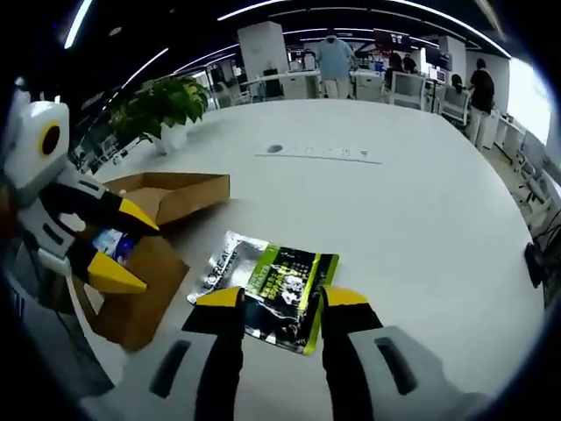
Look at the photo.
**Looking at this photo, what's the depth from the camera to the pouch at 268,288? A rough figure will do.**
About 8 inches

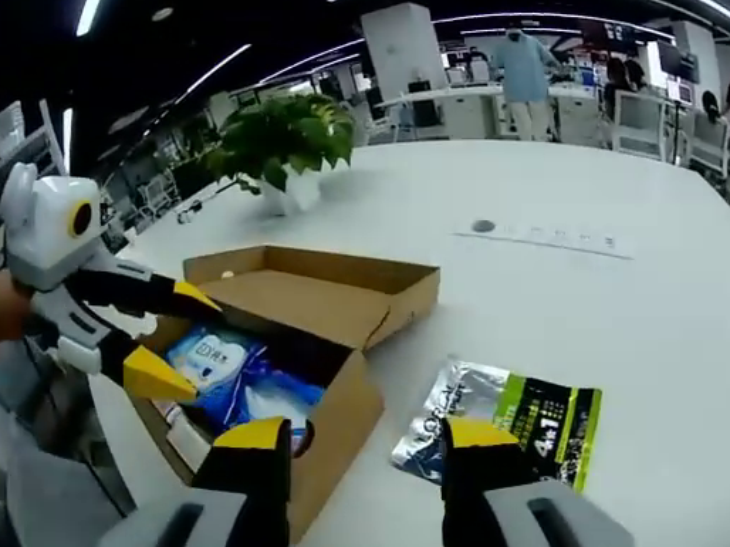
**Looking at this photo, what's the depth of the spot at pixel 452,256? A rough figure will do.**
About 16 inches

